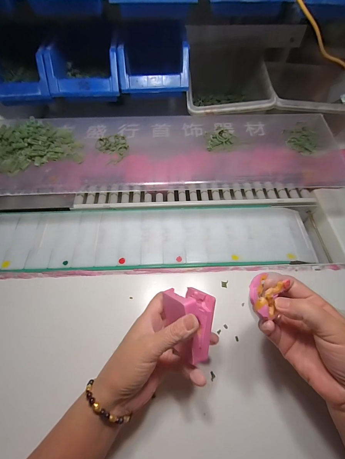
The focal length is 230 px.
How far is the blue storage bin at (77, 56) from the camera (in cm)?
42.9
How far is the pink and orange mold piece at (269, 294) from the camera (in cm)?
23.5
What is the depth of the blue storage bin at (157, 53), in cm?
43.4
